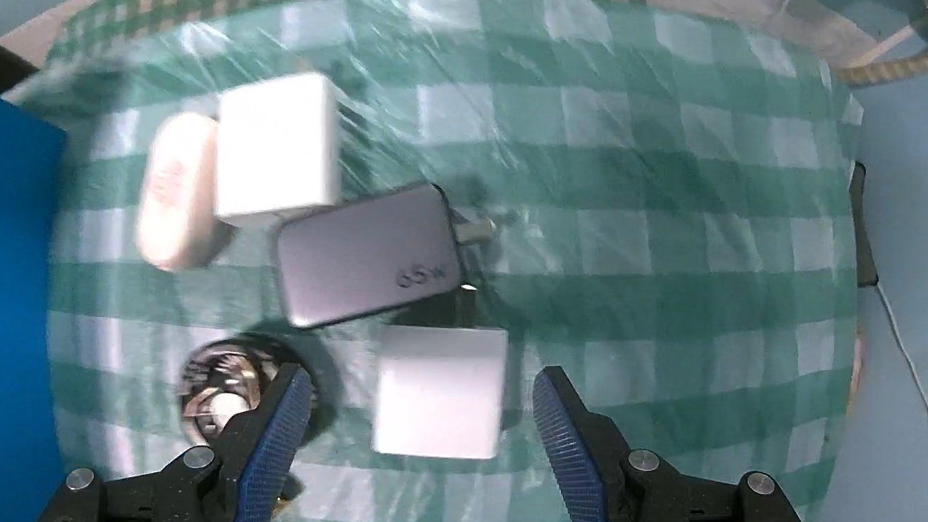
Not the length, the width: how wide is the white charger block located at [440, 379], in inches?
1.8 inches.
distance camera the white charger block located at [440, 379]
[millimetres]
154 millimetres.
